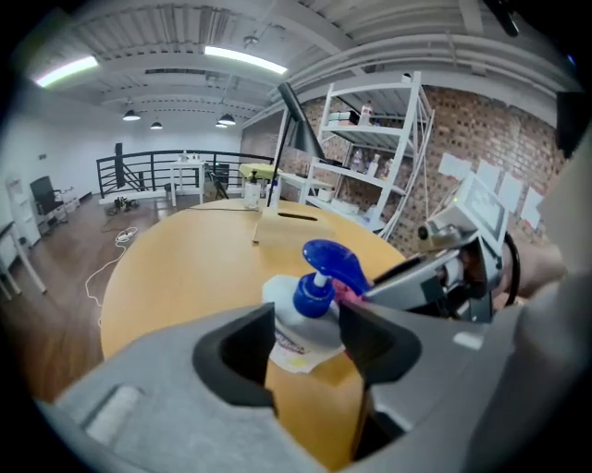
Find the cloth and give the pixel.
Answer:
(350, 288)

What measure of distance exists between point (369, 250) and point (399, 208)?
3.756 ft

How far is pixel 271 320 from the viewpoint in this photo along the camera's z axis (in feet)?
0.264

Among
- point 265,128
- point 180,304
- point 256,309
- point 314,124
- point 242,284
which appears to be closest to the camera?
point 256,309

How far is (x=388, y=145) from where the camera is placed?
118.6cm

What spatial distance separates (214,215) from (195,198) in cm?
247.5

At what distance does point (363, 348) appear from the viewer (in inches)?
2.45

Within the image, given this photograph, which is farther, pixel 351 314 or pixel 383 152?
pixel 383 152

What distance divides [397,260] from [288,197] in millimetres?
2850

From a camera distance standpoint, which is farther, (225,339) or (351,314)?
(351,314)

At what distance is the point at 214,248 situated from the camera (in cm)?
33.9

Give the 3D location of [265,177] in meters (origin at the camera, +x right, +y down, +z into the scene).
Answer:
(-0.641, -0.983, 2.283)

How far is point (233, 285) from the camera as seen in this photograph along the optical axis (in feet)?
0.859

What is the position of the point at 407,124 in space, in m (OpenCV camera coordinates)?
(0.735, -0.769, 0.674)

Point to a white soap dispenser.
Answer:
(294, 340)

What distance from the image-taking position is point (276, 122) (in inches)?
121.10

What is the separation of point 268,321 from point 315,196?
1.732 m

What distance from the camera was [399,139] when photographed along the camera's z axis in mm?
835

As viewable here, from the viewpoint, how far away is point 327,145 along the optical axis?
2025mm
